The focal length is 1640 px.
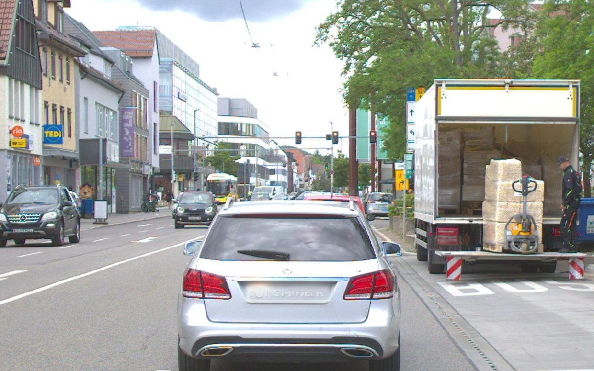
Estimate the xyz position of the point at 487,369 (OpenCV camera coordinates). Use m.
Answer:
(1.71, 1.64, 14.69)

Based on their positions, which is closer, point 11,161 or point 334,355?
point 334,355

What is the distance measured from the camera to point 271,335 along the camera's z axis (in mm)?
12242

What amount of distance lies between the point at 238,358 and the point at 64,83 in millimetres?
68837

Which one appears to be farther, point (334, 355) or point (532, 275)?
point (532, 275)

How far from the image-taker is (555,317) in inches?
792

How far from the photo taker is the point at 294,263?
1240 centimetres

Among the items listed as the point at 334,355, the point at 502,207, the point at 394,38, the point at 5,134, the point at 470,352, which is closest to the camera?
the point at 334,355

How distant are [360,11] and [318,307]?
68.2 meters

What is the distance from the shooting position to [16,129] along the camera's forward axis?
68916 millimetres

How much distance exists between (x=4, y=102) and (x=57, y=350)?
5435 cm

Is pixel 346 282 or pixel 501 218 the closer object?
pixel 346 282

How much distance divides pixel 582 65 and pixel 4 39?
35246mm

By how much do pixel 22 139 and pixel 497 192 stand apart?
3881 cm

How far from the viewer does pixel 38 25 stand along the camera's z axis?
7330 cm

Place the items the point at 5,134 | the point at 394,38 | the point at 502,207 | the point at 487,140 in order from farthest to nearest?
the point at 394,38 > the point at 5,134 > the point at 487,140 > the point at 502,207

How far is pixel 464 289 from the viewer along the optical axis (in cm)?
2618

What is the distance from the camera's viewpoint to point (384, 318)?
12.4 metres

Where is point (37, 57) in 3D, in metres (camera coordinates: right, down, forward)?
(-11.41, -5.60, 72.39)

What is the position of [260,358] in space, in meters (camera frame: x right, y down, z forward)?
(-0.27, 1.29, 12.30)

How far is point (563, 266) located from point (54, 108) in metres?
49.0

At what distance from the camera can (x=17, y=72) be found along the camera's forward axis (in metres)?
69.0

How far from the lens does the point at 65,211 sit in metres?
46.6
